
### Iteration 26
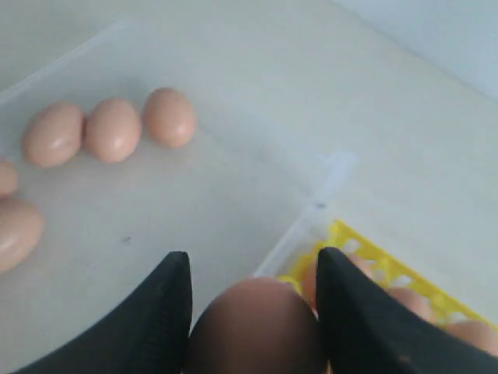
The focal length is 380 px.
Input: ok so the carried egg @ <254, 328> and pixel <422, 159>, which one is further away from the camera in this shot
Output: pixel <422, 159>
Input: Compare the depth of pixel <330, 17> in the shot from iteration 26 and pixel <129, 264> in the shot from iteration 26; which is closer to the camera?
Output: pixel <129, 264> in the shot from iteration 26

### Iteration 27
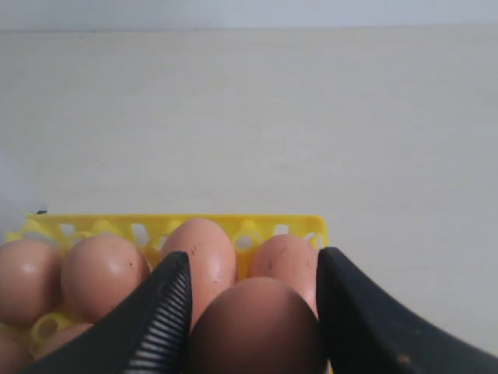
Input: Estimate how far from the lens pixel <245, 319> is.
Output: 7.9 centimeters
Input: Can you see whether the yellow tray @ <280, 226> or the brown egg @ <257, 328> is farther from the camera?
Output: the yellow tray
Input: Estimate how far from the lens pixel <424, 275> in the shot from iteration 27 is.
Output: 25.4 centimeters
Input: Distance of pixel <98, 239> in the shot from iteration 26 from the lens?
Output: 30.6 centimeters
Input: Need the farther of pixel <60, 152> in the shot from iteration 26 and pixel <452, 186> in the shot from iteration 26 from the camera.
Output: pixel <452, 186> in the shot from iteration 26
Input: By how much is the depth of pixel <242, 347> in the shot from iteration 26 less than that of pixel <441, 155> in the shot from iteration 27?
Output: 24.9 centimeters
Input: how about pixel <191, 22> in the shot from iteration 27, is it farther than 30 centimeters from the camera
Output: yep
